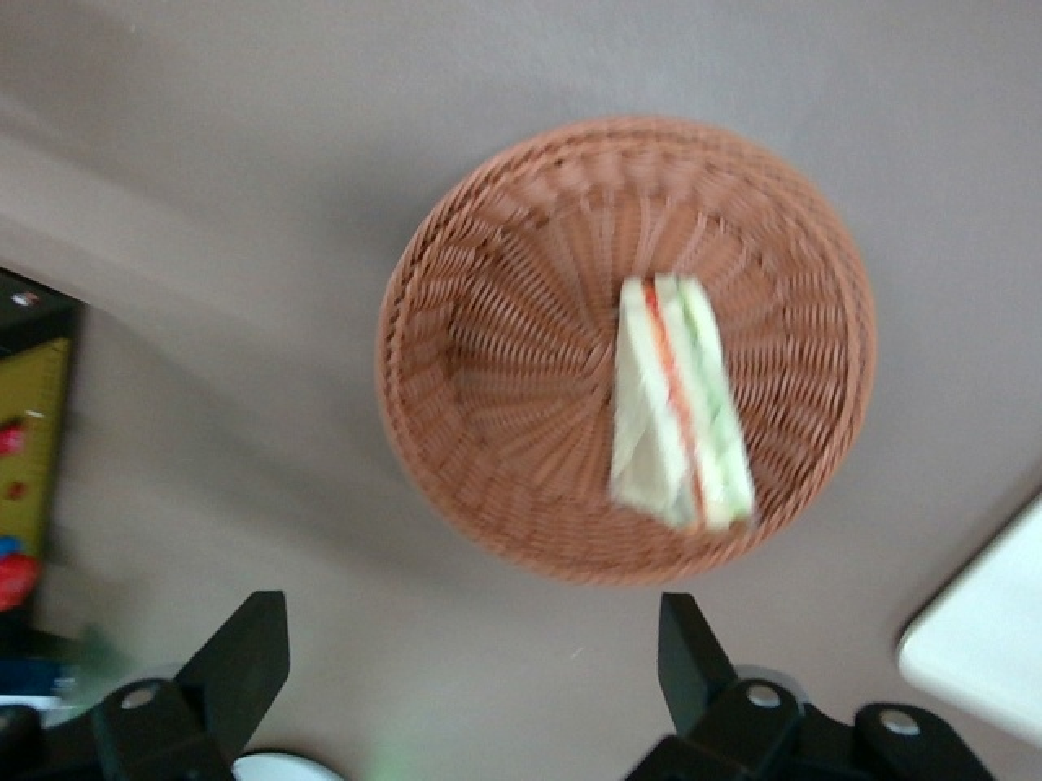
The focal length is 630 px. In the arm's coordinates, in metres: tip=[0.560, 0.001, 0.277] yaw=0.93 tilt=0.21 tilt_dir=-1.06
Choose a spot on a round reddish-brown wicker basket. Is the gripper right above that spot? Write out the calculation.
Round reddish-brown wicker basket: pixel (489, 358)
Spot straight below the gripper: (539, 334)
Error right in the image ≈ -0.033 m
Error up in the image ≈ -0.016 m
Image right, in the arm's axes = (cos(yaw), sin(yaw)) = (cos(0.93), sin(0.93)) = (0.598, 0.802)
Image up, in the arm's axes = (-sin(yaw), cos(yaw)) = (-0.802, 0.598)
Move = error right × image right + error up × image up = -0.033 × (0.598, 0.802) + (-0.016) × (-0.802, 0.598) = (-0.007, -0.036) m
New position = tip + move = (0.560, 0.001) + (-0.007, -0.036) = (0.553, -0.035) m
Distance to move = √((-0.007)² + (-0.036)²) = 0.037 m
Lined up (within 0.02 m)? 0.037 ≥ 0.02, so no
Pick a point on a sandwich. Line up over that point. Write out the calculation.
Sandwich: pixel (681, 405)
Spot straight below the gripper: (539, 334)
Error right in the image ≈ 0.082 m
Error up in the image ≈ -0.019 m
Image right, in the arm's axes = (cos(yaw), sin(yaw)) = (cos(0.93), sin(0.93)) = (0.598, 0.802)
Image up, in the arm's axes = (-sin(yaw), cos(yaw)) = (-0.802, 0.598)
Move = error right × image right + error up × image up = 0.082 × (0.598, 0.802) + (-0.019) × (-0.802, 0.598) = (0.064, 0.054) m
New position = tip + move = (0.560, 0.001) + (0.064, 0.054) = (0.624, 0.055) m
Distance to move = √(0.064² + 0.054²) = 0.084 m
Already lined up (within 0.02 m)? 0.084 ≥ 0.02, so no
